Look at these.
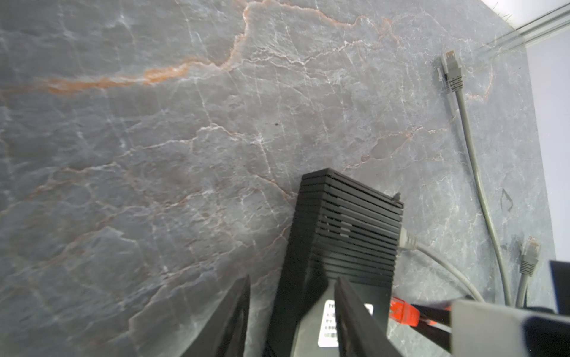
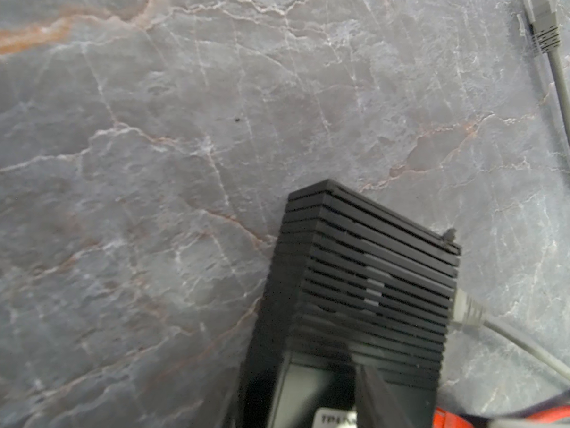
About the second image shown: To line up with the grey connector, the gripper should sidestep right.
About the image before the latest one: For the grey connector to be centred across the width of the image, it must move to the left.
